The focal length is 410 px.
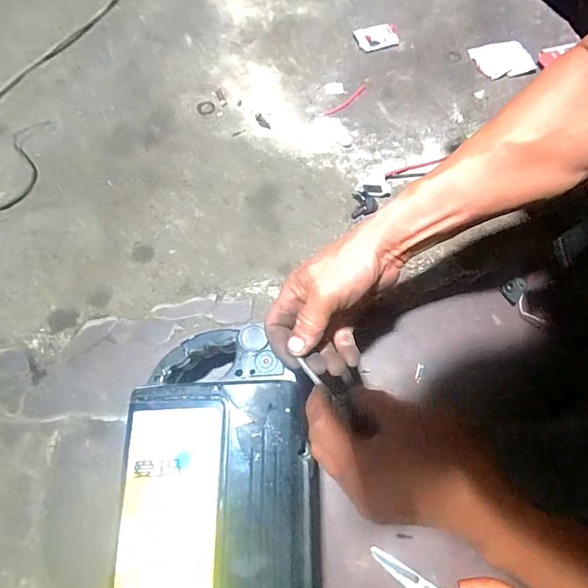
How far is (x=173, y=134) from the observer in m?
0.698

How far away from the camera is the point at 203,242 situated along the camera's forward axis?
1.876ft

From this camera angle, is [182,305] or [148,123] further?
[148,123]

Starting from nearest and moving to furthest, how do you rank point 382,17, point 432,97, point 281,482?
1. point 281,482
2. point 432,97
3. point 382,17

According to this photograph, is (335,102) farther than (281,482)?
Yes

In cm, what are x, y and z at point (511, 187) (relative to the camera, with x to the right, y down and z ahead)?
(16.7, -8.2, 29.9)

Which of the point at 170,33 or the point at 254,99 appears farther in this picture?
the point at 170,33

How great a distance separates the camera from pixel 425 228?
1.061 ft

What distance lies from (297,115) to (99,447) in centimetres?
55.7

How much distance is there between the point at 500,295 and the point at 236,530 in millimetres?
381

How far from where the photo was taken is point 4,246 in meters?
0.605

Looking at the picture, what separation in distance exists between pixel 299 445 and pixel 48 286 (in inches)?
15.54

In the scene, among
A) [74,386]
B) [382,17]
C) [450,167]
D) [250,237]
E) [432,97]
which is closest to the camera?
[450,167]

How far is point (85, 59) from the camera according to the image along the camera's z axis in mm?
761

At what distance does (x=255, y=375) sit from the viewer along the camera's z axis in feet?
1.297

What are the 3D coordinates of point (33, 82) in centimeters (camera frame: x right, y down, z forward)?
(-44.1, -36.5, 76.2)

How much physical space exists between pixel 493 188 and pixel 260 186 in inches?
15.25

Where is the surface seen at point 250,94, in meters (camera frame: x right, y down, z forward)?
(-0.071, -0.343, 0.716)

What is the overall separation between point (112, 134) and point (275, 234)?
13.21 inches

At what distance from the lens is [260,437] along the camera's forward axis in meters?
0.370

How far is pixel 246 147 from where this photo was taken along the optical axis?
0.680 meters

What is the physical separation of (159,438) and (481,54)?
0.783 meters

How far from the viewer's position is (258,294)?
1.731 feet
